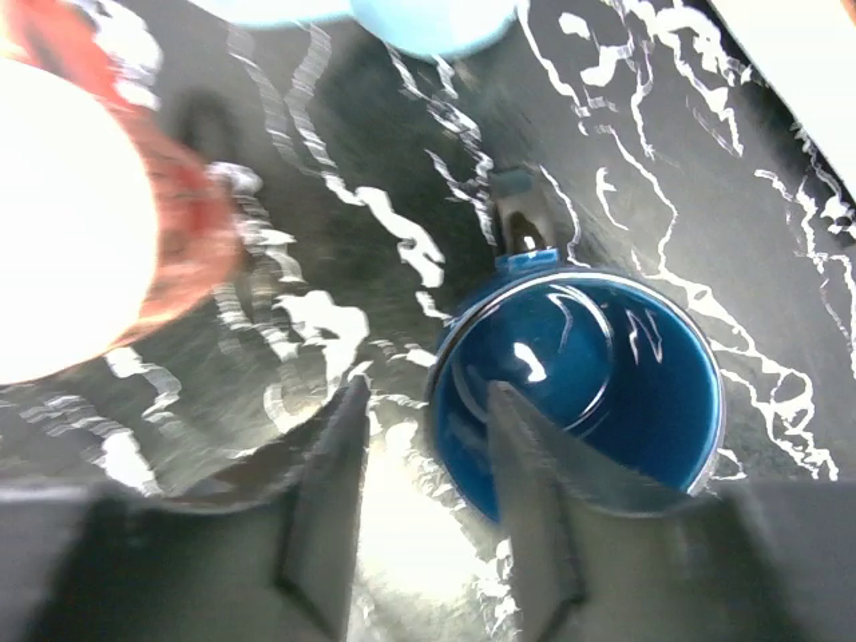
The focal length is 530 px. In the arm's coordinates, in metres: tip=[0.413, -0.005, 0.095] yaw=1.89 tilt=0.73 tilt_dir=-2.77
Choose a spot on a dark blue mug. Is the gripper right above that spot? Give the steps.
Dark blue mug: pixel (605, 355)
Going straight down, the gripper lands at: (428, 389)
Error right in the image ≈ 0.070 m
Error up in the image ≈ -0.003 m
Image right, in the arm's axes = (cos(yaw), sin(yaw)) = (cos(1.89), sin(1.89)) = (-0.314, 0.949)
Image up, in the arm's axes = (-sin(yaw), cos(yaw)) = (-0.949, -0.314)
Move = error right × image right + error up × image up = 0.070 × (-0.314, 0.949) + (-0.003) × (-0.949, -0.314) = (-0.019, 0.067) m
Goal = tip + move = (0.413, -0.005) + (-0.019, 0.067) = (0.394, 0.062) m
Length of the move = √((-0.019)² + 0.067²) = 0.070 m
Lined up (within 0.02 m)? 0.070 ≥ 0.02, so no
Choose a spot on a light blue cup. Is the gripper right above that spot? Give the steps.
Light blue cup: pixel (423, 27)
Going straight down, the gripper lands at: (428, 389)
Error right in the image ≈ -0.005 m
Error up in the image ≈ 0.131 m
Image right, in the arm's axes = (cos(yaw), sin(yaw)) = (cos(1.89), sin(1.89)) = (-0.314, 0.949)
Image up, in the arm's axes = (-sin(yaw), cos(yaw)) = (-0.949, -0.314)
Move = error right × image right + error up × image up = -0.005 × (-0.314, 0.949) + 0.131 × (-0.949, -0.314) = (-0.123, -0.046) m
Goal = tip + move = (0.413, -0.005) + (-0.123, -0.046) = (0.290, -0.051) m
Length of the move = √((-0.123)² + (-0.046)²) = 0.131 m
Lined up (within 0.02 m)? 0.131 ≥ 0.02, so no
